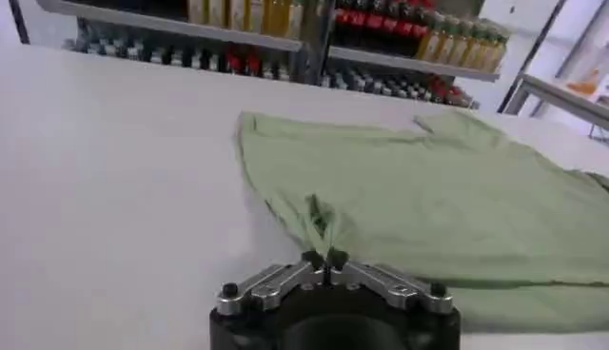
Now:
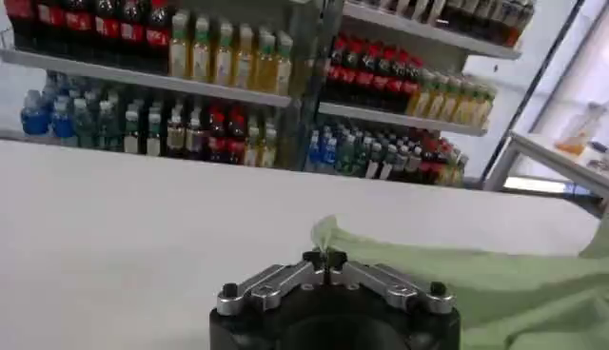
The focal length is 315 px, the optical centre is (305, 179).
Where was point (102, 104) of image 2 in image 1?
[129, 50]
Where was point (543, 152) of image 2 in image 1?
[554, 92]
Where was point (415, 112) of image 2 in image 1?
[425, 56]
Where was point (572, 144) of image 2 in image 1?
[584, 82]
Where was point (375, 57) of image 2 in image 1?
[384, 0]
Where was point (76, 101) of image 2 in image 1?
[106, 47]
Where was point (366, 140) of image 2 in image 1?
[376, 85]
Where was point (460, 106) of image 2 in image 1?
[471, 49]
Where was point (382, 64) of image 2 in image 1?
[391, 6]
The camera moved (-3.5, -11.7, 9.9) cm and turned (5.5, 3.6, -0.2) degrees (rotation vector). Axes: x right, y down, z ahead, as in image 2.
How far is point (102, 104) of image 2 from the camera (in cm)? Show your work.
Match in image 1: (129, 50)
Lens distortion: small
Corrected for the turn = (129, 50) rotated by (-5.5, -3.6, 0.2) degrees = (109, 79)
Parallax in y = 79 - 104 = -25 px
Pixels from centre = 79 - 179 = -100 px
Depth = (focal length * move down - pixels from centre * move ahead) / parallax = (315 * (-11.7) - (-100) * 9.9) / (-25) = (-3685.5 - (-990)) / (-25) = -2695.5 / (-25) = 107.8 cm
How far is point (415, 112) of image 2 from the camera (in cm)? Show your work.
Match in image 1: (425, 56)
Lens distortion: small
Corrected for the turn = (425, 56) rotated by (-5.5, -3.6, 0.2) degrees = (400, 92)
Parallax in y = 92 - 112 = -20 px
Pixels from centre = 92 - 179 = -87 px
Depth = (focal length * move down - pixels from centre * move ahead) / parallax = (315 * (-11.7) - (-87) * 9.9) / (-20) = (-3685.5 - (-861.3)) / (-20) = -2824.2 / (-20) = 141.2 cm
